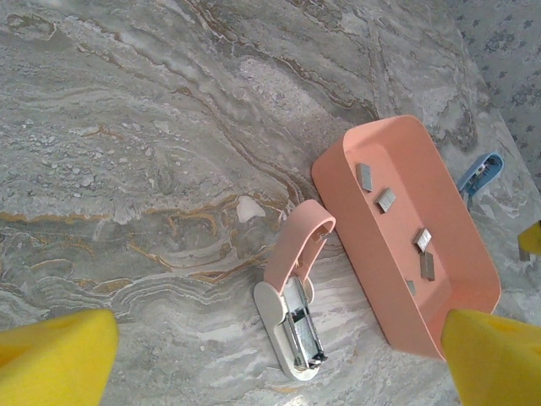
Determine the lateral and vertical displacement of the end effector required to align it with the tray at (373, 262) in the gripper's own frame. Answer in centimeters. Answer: Move the gripper 6.8 cm to the right and 6.9 cm down.
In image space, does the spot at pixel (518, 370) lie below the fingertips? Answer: Yes.
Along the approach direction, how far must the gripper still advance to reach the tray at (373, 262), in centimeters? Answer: About 12.8 cm.
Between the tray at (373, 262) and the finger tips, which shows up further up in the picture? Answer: In the picture, the tray at (373, 262) appears further up.
